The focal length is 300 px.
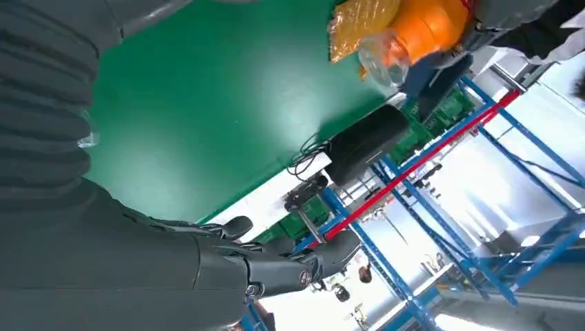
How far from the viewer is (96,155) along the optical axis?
0.363 meters

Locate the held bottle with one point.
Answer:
[428, 25]

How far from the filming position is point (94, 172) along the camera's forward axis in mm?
385
